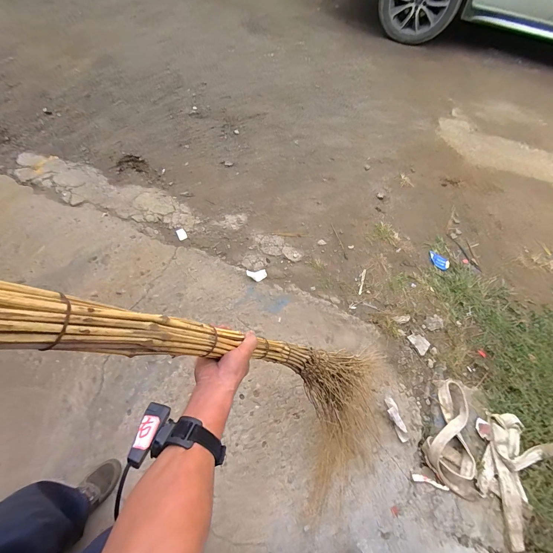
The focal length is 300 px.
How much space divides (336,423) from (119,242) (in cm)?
130.8

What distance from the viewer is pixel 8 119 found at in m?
1.733

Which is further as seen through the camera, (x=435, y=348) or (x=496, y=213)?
(x=496, y=213)

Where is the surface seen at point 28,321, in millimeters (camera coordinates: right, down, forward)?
(-197, 36, 237)

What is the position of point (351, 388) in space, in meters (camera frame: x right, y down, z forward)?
(0.254, 0.381, 1.012)

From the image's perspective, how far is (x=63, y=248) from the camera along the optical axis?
1477 mm

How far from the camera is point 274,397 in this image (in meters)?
1.208

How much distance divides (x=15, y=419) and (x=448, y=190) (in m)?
2.385

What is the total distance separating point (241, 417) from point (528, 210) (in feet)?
6.604

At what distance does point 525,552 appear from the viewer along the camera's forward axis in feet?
3.441

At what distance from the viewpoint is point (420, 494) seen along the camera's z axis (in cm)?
107.3

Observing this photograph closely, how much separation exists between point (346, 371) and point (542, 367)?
3.510ft

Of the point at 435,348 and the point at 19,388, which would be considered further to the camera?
the point at 435,348

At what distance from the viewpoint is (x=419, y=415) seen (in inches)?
48.47

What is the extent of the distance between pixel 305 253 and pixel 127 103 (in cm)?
153.7

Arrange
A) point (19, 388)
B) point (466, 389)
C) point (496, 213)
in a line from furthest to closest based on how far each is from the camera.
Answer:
point (496, 213) > point (466, 389) > point (19, 388)

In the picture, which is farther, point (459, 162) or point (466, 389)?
point (459, 162)

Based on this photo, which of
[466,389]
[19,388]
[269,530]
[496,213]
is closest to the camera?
[269,530]

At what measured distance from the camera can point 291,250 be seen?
1611mm

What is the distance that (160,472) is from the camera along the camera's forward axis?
317mm

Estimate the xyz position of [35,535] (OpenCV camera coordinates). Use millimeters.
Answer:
(-414, 445, 511)

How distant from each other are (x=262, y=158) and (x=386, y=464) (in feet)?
5.753

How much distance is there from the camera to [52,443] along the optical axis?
1.013 metres
